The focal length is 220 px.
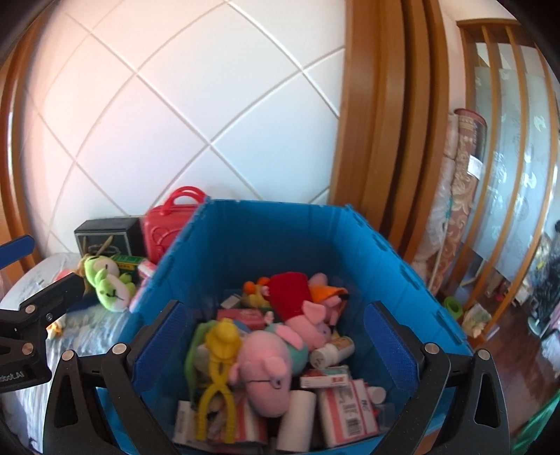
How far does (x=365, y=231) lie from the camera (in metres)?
0.456

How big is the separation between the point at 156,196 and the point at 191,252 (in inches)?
18.43

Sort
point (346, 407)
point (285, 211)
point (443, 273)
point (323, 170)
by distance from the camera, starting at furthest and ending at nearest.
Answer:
point (443, 273) → point (323, 170) → point (285, 211) → point (346, 407)

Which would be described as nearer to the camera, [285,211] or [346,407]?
[346,407]

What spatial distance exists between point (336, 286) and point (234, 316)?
11.13 inches

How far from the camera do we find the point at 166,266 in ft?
0.900

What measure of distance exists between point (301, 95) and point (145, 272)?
0.776 m

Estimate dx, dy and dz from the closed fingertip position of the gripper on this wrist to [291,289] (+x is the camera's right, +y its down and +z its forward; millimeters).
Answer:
(31, 73, 325)

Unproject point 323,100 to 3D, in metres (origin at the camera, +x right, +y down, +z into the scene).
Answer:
(0.168, -0.493, 0.644)

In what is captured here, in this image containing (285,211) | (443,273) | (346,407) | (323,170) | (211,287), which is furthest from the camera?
(443,273)

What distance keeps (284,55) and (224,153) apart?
419 mm

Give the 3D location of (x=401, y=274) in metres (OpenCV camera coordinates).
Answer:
(0.211, 0.060, 0.317)

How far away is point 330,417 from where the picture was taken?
231 mm

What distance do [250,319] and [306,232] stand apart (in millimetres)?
283

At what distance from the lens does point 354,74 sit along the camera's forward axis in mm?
510

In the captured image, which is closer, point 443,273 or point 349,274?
point 349,274

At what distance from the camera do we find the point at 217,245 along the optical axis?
0.572m

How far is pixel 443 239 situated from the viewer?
768 millimetres

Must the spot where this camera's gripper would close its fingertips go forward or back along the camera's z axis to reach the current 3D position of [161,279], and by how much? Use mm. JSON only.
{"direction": "forward", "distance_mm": 123}

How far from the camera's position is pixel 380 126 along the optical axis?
58.2 cm

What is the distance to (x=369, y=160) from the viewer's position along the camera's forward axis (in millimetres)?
663

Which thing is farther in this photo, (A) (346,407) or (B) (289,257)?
(B) (289,257)

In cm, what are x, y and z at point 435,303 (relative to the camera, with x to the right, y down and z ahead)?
(22.3, 9.0, 23.2)

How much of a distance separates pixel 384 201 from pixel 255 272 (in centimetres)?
51.5

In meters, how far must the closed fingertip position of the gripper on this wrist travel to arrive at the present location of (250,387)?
0.187

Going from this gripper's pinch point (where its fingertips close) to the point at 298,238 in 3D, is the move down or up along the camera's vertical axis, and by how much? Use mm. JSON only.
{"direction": "up", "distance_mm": 39}

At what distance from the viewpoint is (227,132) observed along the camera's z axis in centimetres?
64.7
